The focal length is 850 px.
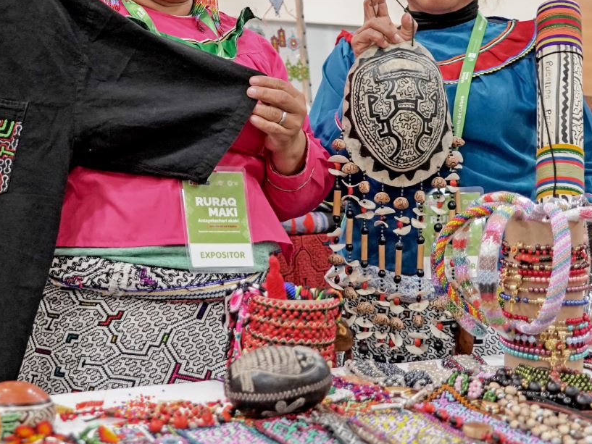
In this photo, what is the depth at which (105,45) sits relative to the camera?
157cm

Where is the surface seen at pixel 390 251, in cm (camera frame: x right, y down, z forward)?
(19, 6, 176)

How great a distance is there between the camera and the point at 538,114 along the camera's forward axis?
1.73 m

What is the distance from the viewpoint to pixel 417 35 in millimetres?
2074

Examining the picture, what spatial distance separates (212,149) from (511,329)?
1.93 feet

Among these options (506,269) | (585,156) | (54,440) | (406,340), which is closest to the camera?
(54,440)

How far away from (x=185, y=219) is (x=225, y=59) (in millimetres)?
328

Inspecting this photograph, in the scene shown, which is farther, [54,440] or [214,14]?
[214,14]

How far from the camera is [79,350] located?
1.49 meters

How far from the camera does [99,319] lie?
1.49 m

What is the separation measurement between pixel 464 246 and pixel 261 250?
0.37 metres

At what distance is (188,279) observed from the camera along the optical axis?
4.88 ft

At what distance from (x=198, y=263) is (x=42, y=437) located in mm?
487

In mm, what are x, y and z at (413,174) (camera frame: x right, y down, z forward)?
(225, -94, 1703)

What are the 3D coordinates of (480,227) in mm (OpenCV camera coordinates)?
(298, 7, 1454)

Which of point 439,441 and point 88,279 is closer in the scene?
point 439,441

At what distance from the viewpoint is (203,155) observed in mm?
1542

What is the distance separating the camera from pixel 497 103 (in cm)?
194

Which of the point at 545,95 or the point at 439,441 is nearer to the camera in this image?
the point at 439,441

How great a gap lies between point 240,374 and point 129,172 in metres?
0.52

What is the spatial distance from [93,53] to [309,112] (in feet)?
2.19

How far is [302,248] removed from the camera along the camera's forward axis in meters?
1.99

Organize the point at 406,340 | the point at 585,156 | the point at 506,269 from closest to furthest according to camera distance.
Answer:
the point at 506,269
the point at 406,340
the point at 585,156
